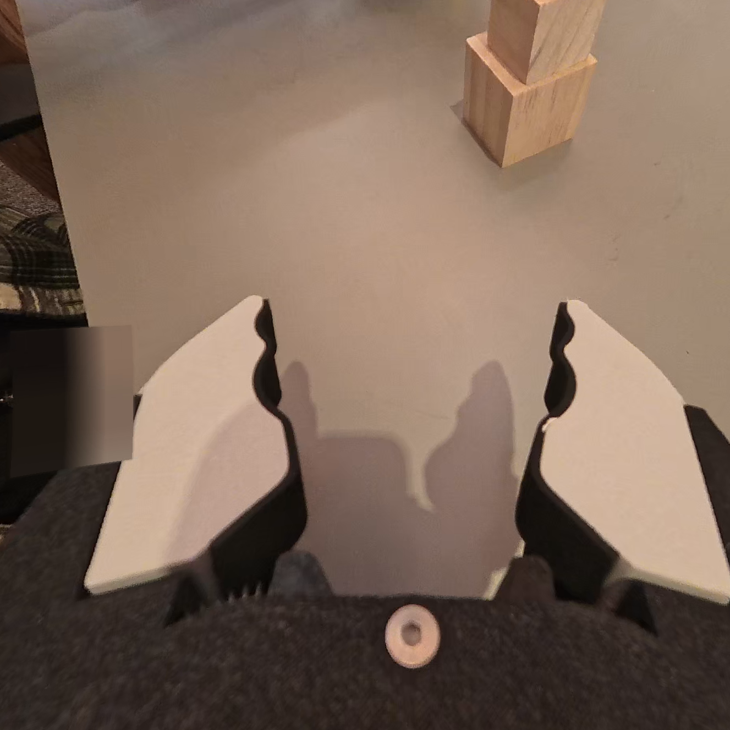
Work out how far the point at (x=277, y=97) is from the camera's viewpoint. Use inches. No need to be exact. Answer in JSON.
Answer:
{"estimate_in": 12}
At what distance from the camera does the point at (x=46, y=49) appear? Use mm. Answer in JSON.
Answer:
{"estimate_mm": 358}
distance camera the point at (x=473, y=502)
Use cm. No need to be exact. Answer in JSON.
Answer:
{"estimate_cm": 20}
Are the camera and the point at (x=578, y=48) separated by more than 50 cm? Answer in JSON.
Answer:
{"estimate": false}
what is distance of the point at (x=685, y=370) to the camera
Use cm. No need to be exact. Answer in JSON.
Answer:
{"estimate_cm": 20}
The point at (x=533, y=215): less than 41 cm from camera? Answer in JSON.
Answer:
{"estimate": true}
